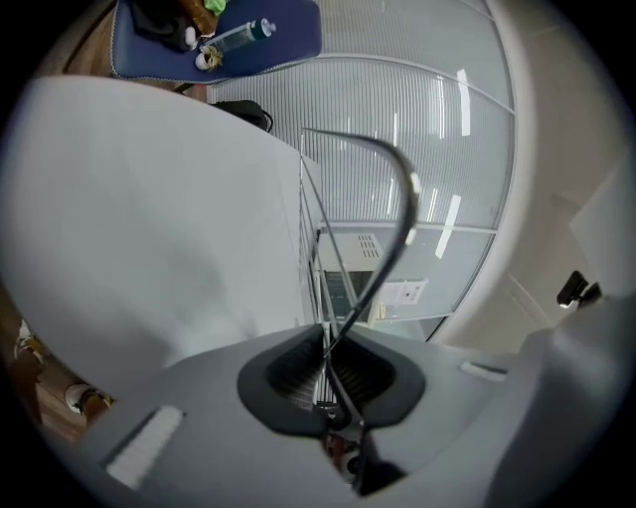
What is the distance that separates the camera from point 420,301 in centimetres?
132.6

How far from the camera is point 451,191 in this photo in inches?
31.53

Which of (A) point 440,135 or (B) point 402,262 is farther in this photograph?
(B) point 402,262

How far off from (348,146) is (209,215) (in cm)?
91.0

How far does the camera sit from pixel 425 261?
1.096m

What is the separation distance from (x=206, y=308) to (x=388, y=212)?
104.1 centimetres

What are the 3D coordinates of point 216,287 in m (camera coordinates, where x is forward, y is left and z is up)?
(0.099, 0.080, -0.027)

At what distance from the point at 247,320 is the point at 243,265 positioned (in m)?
0.058

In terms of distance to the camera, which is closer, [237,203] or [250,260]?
[237,203]

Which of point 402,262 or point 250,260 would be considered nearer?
point 250,260

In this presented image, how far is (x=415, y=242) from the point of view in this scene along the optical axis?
3.349 ft

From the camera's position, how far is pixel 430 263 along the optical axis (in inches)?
43.39

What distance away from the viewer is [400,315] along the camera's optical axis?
1.439 meters

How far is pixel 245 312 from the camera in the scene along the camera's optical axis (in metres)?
0.136

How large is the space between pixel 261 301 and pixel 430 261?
1358 millimetres

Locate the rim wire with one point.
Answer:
(408,214)

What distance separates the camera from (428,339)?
1786 mm

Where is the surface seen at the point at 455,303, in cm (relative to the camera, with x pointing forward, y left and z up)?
(134.1, -157.6, -60.4)
